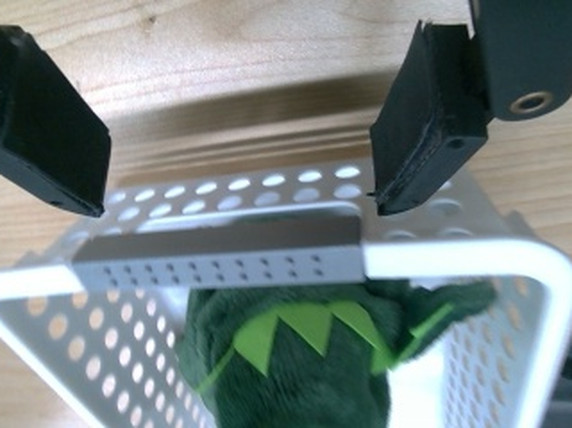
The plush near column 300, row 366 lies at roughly 12 cm from the camera.
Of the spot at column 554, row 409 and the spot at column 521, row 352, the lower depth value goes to the spot at column 521, row 352.
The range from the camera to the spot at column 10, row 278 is 11 cm.
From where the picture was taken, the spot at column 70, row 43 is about 15 cm away.
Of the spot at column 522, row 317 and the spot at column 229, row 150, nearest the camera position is the spot at column 522, row 317.
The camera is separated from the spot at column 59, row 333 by 15 cm.
